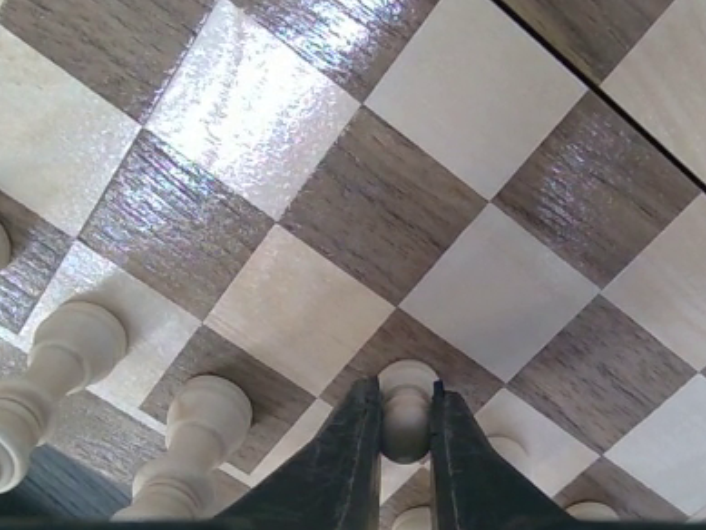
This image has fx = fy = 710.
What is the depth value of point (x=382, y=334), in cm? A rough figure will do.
Close to 15 centimetres.
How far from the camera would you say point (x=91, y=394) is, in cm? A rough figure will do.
17 centimetres from the camera.
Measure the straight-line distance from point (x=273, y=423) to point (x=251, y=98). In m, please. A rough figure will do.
The distance is about 0.07 metres.
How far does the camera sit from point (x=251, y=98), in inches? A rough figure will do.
The camera is 5 inches from point (x=251, y=98).
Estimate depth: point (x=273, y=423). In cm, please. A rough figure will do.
Depth: 17 centimetres.
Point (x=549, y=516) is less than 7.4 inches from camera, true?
yep
